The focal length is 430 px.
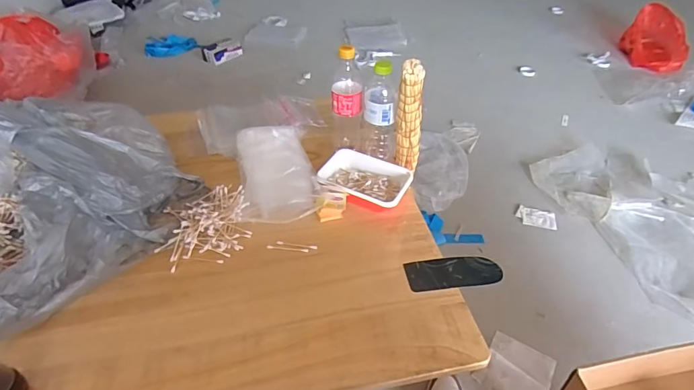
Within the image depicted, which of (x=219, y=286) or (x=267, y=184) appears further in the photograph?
(x=267, y=184)

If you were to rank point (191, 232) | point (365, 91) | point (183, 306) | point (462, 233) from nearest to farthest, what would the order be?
1. point (183, 306)
2. point (191, 232)
3. point (365, 91)
4. point (462, 233)

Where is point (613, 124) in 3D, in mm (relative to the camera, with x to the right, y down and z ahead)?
(1358, -361, 2176)

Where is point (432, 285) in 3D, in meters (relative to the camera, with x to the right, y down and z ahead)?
(0.141, 0.149, 0.702)

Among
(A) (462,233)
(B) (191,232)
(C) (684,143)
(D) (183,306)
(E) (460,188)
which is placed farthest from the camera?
(C) (684,143)

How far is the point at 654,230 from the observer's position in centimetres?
154.5

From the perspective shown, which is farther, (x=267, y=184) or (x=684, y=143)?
(x=684, y=143)

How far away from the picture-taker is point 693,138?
6.824 ft

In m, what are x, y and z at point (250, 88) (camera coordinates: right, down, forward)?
(-0.598, -0.661, 2.649)

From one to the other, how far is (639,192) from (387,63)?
4.622 ft

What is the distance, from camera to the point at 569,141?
2.004 m

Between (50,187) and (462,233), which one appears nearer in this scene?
(50,187)

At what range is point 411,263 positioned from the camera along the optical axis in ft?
2.424

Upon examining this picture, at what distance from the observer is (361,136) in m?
0.968

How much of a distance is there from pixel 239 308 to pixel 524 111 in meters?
2.198

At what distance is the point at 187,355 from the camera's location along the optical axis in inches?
23.90

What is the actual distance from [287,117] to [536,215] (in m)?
1.050

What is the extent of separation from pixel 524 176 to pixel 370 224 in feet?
4.048

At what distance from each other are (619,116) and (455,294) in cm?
207.4

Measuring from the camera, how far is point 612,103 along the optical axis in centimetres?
236.2

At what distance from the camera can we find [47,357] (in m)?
0.631

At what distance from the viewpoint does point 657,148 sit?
6.438 ft

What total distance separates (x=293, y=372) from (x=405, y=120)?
0.487 m
